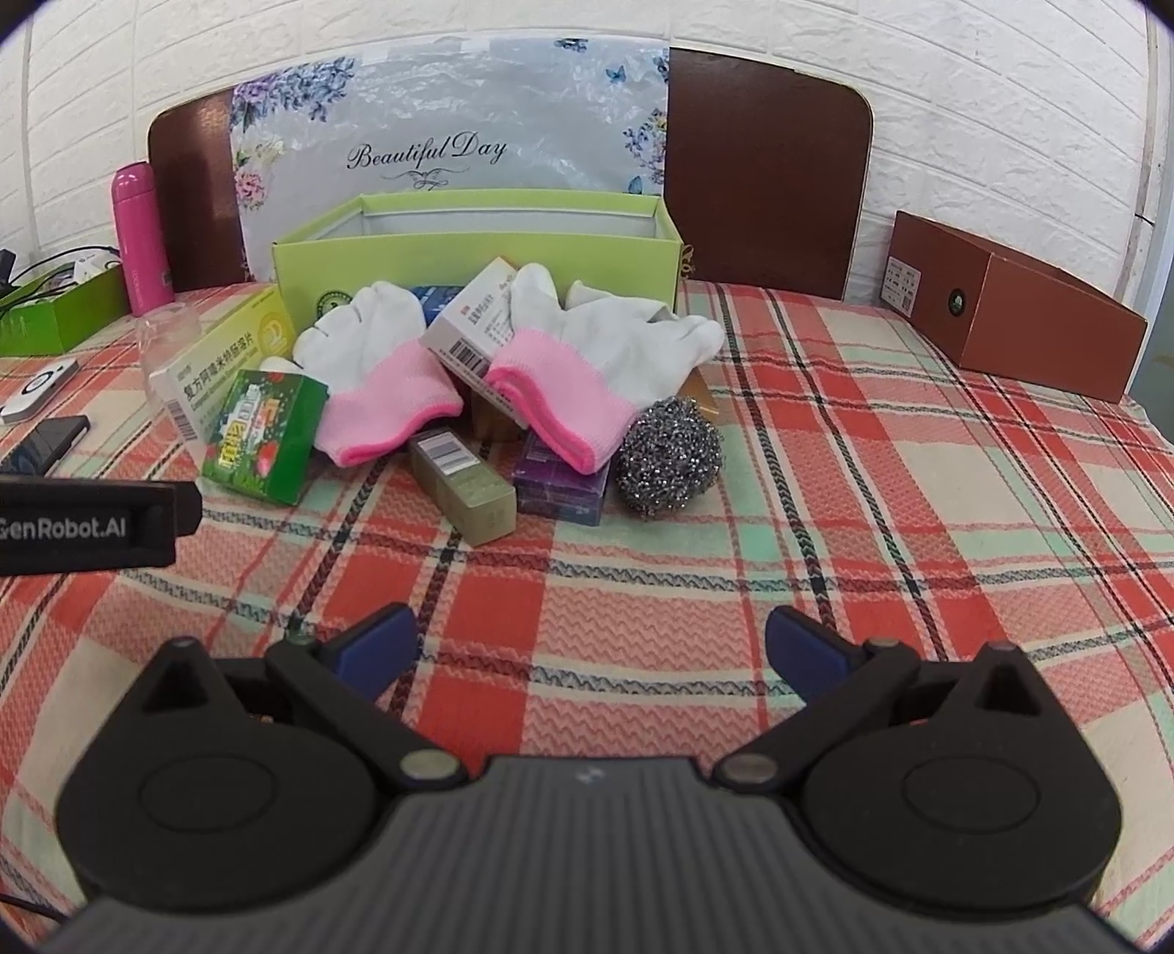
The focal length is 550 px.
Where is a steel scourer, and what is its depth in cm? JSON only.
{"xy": [668, 463], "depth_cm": 22.9}
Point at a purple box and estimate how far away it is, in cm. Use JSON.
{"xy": [562, 489], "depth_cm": 23.0}
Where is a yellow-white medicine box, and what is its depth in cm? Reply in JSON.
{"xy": [221, 346], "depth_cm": 25.1}
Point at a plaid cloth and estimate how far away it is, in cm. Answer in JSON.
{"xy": [881, 514], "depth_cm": 25.6}
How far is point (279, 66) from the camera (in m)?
0.408
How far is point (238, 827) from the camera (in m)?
0.039
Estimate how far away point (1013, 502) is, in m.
0.267
